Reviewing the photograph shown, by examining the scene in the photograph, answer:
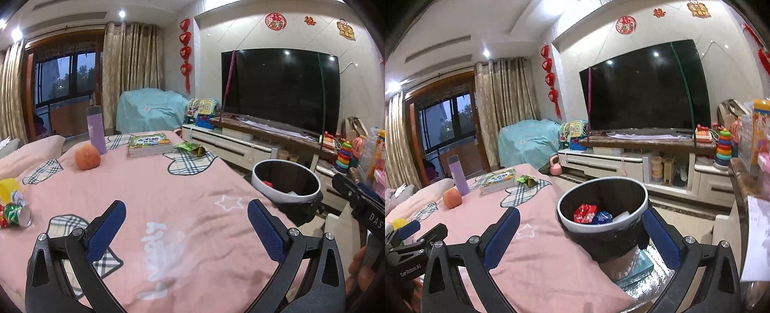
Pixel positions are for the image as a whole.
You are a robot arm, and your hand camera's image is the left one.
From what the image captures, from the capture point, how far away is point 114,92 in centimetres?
205.6

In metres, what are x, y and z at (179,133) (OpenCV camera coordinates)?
(-0.076, -0.317, 1.919)

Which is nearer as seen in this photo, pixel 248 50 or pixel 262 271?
pixel 262 271

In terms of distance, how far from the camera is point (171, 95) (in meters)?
1.95

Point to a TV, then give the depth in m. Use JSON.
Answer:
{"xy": [279, 91], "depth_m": 0.993}

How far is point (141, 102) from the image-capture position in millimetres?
1886

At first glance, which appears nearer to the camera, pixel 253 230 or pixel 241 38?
pixel 253 230

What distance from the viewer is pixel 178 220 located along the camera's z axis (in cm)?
24.3

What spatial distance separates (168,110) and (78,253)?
6.140ft

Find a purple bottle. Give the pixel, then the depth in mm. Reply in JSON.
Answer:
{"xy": [96, 130], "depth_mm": 483}

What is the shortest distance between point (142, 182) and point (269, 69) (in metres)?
1.35

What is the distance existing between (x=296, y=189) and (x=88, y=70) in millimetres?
4161

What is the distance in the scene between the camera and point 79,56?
2245 mm

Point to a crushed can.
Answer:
(18,211)

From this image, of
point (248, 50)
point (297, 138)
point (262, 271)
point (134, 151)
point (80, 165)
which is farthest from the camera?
point (248, 50)

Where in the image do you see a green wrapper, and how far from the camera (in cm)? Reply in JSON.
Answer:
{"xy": [191, 147], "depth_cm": 51.6}

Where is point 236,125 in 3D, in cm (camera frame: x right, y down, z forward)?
(46.0, -29.2, 126.1)

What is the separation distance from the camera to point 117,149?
0.56m

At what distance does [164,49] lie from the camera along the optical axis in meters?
2.25

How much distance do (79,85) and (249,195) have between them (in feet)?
13.27

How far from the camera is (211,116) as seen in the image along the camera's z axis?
1.61 metres

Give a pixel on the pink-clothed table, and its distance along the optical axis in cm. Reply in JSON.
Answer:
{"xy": [168, 187], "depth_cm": 33.8}

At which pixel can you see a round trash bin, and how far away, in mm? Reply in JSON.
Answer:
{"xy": [267, 192], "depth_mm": 278}
